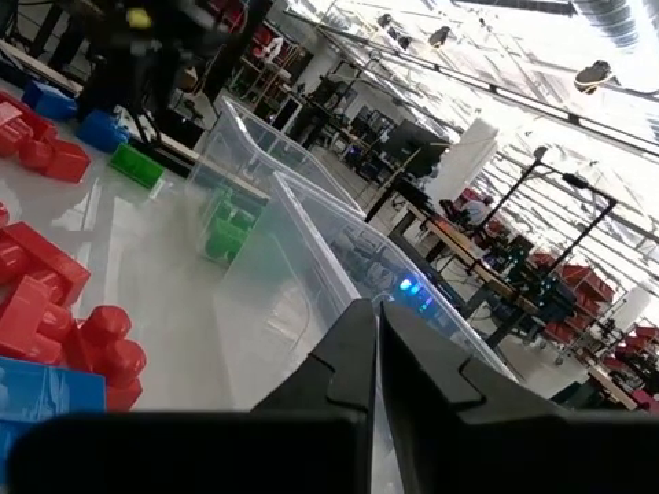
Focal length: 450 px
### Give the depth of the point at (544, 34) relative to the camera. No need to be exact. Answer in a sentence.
Along the camera's viewing axis, the point at (544, 34) is 4.4 meters out.

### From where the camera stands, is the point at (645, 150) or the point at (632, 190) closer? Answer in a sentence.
Of the point at (645, 150) and the point at (632, 190), nearest the camera position is the point at (645, 150).

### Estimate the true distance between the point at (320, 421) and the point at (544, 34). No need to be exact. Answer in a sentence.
The segment joining the point at (320, 421) and the point at (544, 34) has a length of 5.3 meters.

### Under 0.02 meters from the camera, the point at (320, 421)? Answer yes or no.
No

